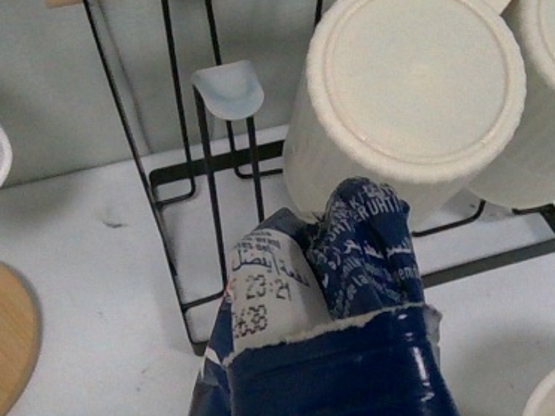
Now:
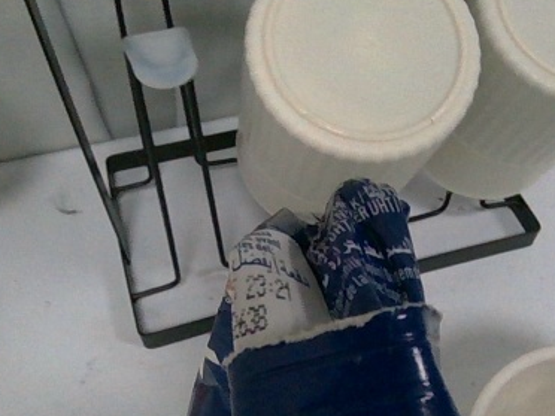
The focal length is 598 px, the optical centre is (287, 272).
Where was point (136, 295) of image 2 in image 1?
[185, 305]
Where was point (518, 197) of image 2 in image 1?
[550, 205]
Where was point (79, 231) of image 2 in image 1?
[127, 244]
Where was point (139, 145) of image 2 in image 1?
[182, 159]
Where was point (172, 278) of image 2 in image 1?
[220, 288]
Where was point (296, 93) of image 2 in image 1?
[355, 120]
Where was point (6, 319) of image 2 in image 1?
[62, 330]
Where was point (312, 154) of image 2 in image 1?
[370, 176]
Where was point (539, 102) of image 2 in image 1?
out of view
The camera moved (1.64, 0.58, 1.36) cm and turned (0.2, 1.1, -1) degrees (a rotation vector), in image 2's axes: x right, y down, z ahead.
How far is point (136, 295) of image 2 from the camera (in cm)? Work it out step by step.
In image 1: (185, 305)
Lens distortion: small
Without the rotation = (185, 305) rotated by (-0.2, -1.1, 1) degrees = (173, 305)
Disparity in x = 173 - 136 = 37 px
Pixels from centre = 173 - 287 = -114 px
Depth = (focal length × move right - pixels from centre × move ahead) / disparity = (598 × 1.64 - (-114) × 1.36) / 37 = (980.72 - (-155.04)) / 37 = 1135.76 / 37 = 30.7 cm
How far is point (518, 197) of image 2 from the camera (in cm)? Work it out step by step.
In image 1: (550, 205)
Lens distortion: small
Without the rotation = (550, 205) rotated by (-0.2, -1.1, 1) degrees = (537, 212)
Disparity in x = 537 - 518 = 19 px
Pixels from centre = 537 - 287 = 250 px
Depth = (focal length × move right - pixels from centre × move ahead) / disparity = (598 × 1.64 - 250 × 1.36) / 19 = (980.72 - 340) / 19 = 640.72 / 19 = 33.7 cm
